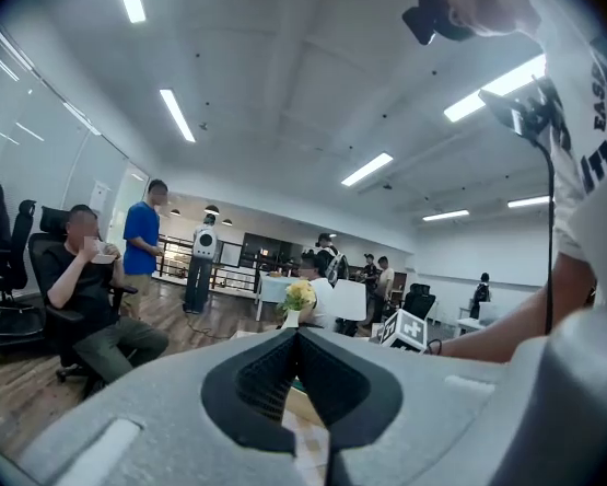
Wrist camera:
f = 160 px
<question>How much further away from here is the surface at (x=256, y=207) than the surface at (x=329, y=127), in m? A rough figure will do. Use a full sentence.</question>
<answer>The additional distance from the camera to the surface at (x=256, y=207), beyond the surface at (x=329, y=127), is 1.0 metres.</answer>
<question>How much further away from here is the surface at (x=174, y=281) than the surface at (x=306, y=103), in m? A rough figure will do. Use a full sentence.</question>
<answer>The additional distance from the camera to the surface at (x=174, y=281), beyond the surface at (x=306, y=103), is 0.9 metres.</answer>
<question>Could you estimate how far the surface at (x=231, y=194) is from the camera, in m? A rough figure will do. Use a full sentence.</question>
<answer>Relative to the camera, the surface at (x=231, y=194) sits at a depth of 3.6 metres.</answer>
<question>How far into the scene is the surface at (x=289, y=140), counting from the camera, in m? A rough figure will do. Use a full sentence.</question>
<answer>Seen from the camera, the surface at (x=289, y=140) lies at a depth of 3.3 metres.</answer>
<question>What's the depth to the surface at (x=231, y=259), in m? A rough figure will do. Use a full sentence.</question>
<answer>The z-distance from the camera to the surface at (x=231, y=259) is 2.9 metres.</answer>
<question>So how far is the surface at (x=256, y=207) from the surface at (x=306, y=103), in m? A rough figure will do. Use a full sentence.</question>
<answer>The estimated distance from the surface at (x=306, y=103) to the surface at (x=256, y=207) is 2.4 metres.</answer>
